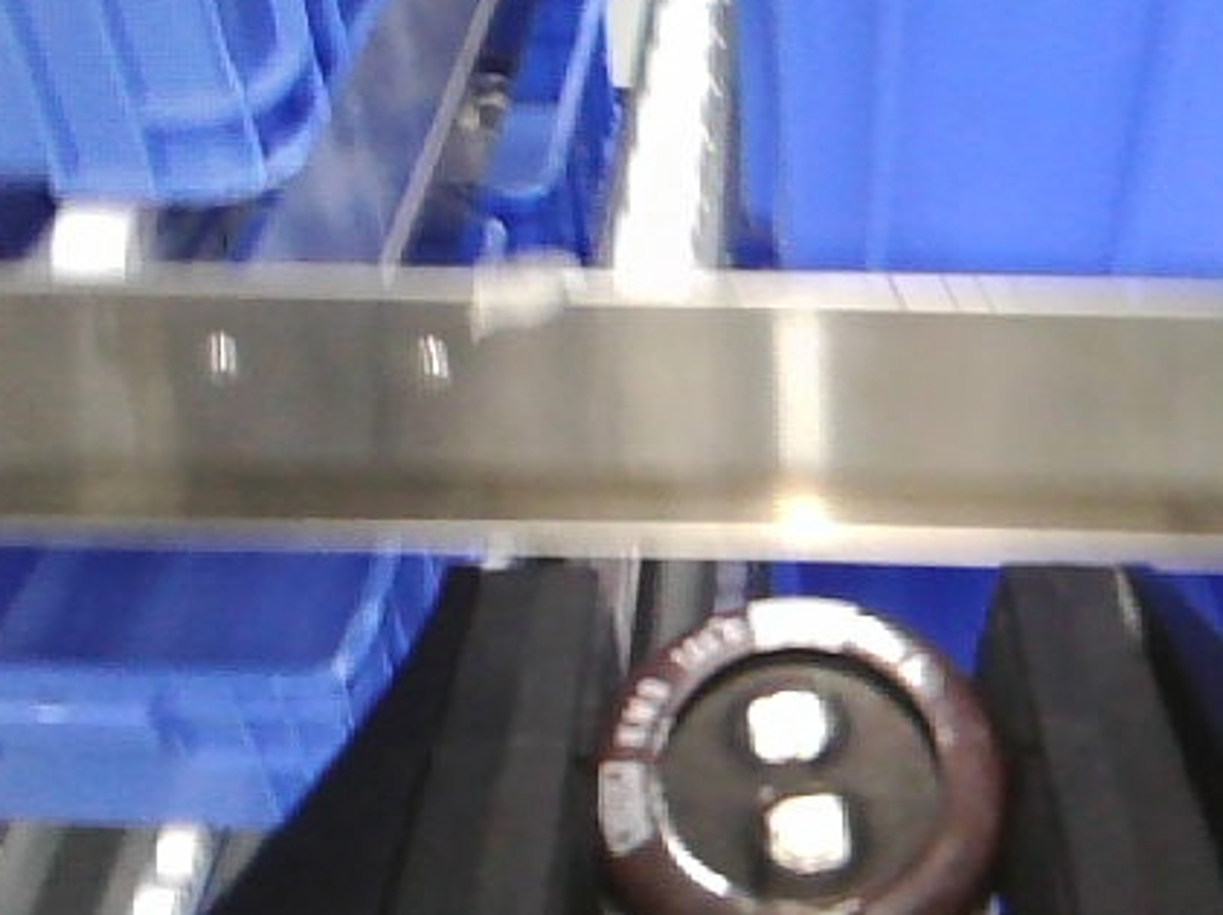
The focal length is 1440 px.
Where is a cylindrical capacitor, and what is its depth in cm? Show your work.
Position in the image: (800, 779)
Edges: (599, 811), (1000, 811)
Size in the image = 1000 − 599 = 401 px
Real size ≈ 2.5 cm
Depth = focal length × real size ÷ size in the image = 1440 × 2.5 ÷ 401 = 9.0 cm
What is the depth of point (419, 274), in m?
0.387
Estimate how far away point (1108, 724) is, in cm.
9.4
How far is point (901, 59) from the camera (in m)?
0.344
